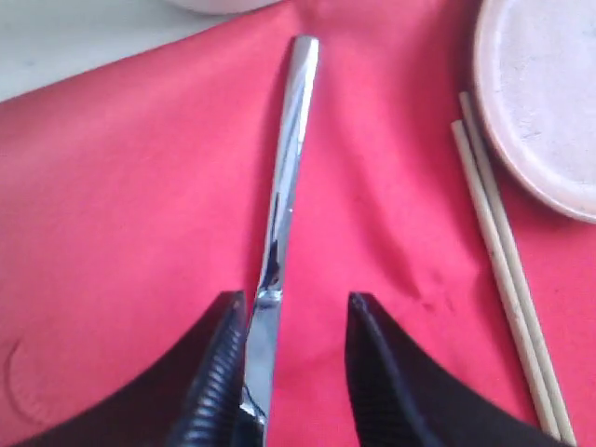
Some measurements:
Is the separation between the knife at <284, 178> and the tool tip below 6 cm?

no

